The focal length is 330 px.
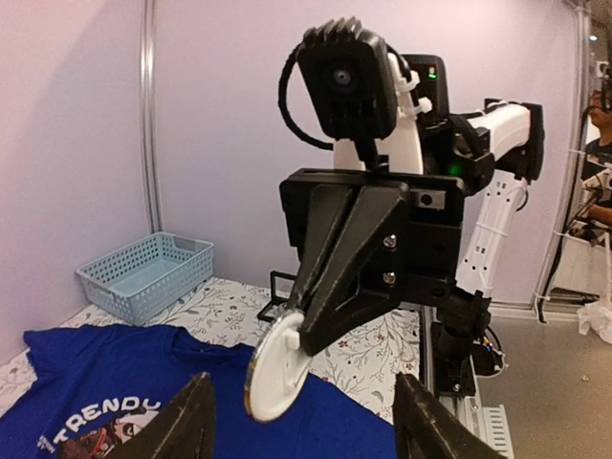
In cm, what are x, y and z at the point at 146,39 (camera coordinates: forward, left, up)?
(70.3, 41.5, 49.2)

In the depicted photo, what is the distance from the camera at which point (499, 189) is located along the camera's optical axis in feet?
1.42

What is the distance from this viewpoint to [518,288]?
2.109 feet

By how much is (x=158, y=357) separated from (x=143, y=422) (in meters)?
0.14

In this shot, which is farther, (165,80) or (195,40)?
(165,80)

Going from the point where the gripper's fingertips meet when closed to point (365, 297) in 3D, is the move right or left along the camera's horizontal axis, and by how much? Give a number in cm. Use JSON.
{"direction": "right", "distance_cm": 3.0}

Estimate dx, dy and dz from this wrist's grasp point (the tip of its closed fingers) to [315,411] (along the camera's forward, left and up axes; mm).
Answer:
(321, -17, -215)

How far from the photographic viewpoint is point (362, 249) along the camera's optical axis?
130 millimetres

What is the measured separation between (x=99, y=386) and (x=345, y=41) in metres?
0.56

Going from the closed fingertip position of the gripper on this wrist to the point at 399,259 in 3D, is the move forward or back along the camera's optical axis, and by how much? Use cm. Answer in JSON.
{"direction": "forward", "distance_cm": 6.0}

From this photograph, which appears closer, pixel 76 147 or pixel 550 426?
pixel 550 426

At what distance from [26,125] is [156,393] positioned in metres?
0.55

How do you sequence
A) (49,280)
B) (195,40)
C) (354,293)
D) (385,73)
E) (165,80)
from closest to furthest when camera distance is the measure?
(385,73) < (354,293) < (49,280) < (195,40) < (165,80)

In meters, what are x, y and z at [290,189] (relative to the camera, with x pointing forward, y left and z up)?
(0.176, 0.007, 0.019)

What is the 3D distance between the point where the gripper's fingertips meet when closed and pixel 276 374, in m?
0.01

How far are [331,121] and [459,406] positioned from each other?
0.48 metres

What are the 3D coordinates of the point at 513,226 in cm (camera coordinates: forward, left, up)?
(61.2, -45.8, -0.2)

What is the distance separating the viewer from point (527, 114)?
366 millimetres

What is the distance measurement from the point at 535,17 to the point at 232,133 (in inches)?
28.73

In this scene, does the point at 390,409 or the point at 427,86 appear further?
the point at 390,409

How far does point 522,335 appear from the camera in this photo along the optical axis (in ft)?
1.81

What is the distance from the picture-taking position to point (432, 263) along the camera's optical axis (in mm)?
163

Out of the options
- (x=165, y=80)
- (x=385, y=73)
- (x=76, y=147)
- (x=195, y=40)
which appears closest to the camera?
(x=385, y=73)

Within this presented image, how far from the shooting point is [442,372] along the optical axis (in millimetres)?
475

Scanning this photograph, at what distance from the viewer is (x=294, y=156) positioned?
2.323ft

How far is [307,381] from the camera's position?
47.2cm

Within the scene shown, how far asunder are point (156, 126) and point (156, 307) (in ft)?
1.57
